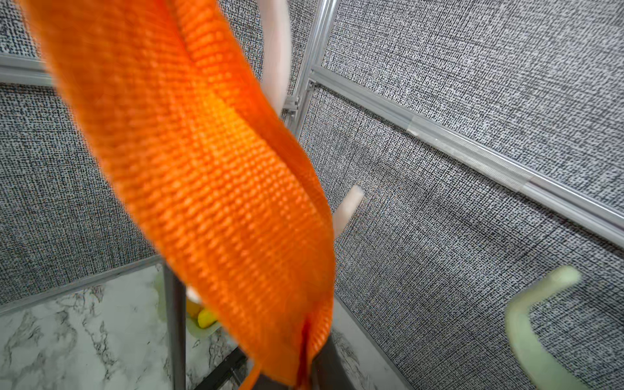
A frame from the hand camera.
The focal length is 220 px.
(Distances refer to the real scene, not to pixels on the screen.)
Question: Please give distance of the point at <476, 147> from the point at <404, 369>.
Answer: 50.0 centimetres

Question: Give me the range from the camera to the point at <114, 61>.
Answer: 4.4 centimetres

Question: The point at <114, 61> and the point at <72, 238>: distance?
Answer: 60.6 centimetres

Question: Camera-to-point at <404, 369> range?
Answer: 52.3 centimetres

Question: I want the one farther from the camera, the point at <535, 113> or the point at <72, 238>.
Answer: the point at <72, 238>

